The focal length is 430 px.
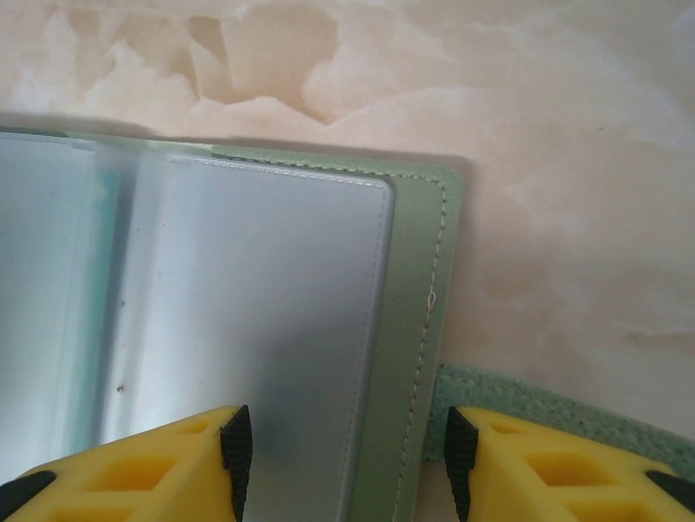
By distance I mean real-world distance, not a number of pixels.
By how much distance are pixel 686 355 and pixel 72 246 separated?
0.14m

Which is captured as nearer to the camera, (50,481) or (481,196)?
(50,481)

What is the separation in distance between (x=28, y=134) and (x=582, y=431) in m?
0.15

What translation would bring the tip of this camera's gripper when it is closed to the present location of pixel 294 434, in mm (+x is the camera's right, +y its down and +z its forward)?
(-13, 3, 2)

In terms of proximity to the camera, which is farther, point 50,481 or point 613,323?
point 613,323

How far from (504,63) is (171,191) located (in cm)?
8.1

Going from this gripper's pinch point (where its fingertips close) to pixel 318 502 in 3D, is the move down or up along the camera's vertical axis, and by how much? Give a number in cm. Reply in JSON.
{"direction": "down", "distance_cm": 1.8}

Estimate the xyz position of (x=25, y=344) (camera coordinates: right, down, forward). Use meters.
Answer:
(-0.084, 0.020, 0.109)

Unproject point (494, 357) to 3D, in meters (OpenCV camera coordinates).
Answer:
(0.032, 0.020, 0.093)

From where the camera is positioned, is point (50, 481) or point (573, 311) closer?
point (50, 481)

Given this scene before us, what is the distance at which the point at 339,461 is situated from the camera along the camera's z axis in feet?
0.31

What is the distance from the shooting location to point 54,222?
0.11 metres

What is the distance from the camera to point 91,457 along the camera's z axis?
6.8cm

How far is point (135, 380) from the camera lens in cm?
10.4

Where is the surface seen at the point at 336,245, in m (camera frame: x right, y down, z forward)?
(-0.003, -0.004, 0.092)

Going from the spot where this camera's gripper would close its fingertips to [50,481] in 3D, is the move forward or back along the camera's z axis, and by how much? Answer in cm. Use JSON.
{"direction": "back", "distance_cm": 3.2}

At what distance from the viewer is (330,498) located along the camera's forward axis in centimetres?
9.4

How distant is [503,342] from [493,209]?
0.095 ft

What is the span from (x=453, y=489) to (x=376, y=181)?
0.07 m

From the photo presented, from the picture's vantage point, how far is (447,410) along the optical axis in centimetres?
9.2

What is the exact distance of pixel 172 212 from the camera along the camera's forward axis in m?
0.10

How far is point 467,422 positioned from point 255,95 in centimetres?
8.7

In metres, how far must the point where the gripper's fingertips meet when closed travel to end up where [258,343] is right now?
0.03

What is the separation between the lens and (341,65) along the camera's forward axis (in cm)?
9.9

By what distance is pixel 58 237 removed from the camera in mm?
106
